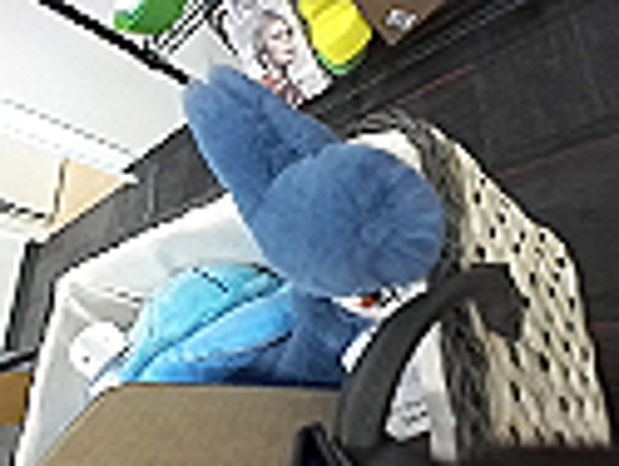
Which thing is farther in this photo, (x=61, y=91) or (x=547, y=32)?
(x=61, y=91)

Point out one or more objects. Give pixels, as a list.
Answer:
- cardboard box [185,433]
- blue plush toy [319,215]

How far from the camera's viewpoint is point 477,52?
105.2cm

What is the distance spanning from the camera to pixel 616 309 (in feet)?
2.46

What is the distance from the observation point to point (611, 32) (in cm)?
87.5

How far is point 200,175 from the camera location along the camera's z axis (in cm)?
174.4

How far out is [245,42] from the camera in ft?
3.57

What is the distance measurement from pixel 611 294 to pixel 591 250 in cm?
8.1

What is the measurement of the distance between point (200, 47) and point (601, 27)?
101.7cm

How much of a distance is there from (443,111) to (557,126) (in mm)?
252

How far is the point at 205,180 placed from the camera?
1696 mm

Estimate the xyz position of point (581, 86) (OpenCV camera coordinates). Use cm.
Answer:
(51.7, -27.9, 88.2)

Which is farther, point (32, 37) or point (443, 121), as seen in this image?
point (32, 37)

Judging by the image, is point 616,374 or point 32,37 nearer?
point 616,374

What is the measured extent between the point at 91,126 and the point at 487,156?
1579mm

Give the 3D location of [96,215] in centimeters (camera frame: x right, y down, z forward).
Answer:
(-125.7, -10.3, 243.9)

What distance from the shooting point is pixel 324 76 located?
1028mm

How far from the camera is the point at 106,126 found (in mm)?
1795
